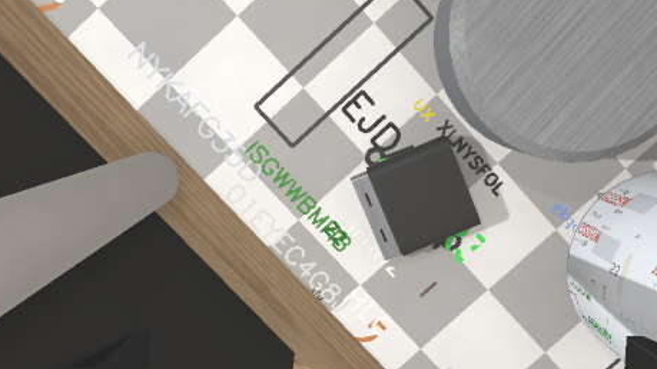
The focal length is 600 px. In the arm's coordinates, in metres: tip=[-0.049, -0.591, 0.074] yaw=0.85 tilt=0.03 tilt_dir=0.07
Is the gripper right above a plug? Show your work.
Plug: pixel (415, 198)
Spot straight below the gripper: (359, 232)
Error right in the image ≈ 0.019 m
Error up in the image ≈ 0.016 m
Image right, in the arm's axes = (cos(yaw), sin(yaw)) = (cos(0.85), sin(0.85)) = (0.660, 0.751)
Image up, in the arm's axes = (-sin(yaw), cos(yaw)) = (-0.751, 0.660)
Move = error right × image right + error up × image up = 0.019 × (0.660, 0.751) + 0.016 × (-0.751, 0.660) = (0.001, 0.025) m
New position = tip + move = (-0.049, -0.591) + (0.001, 0.025) = (-0.048, -0.566) m
Distance to move = √(0.001² + 0.025²) = 0.025 m
Lined up (within 0.02 m)? 0.025 ≥ 0.02, so no
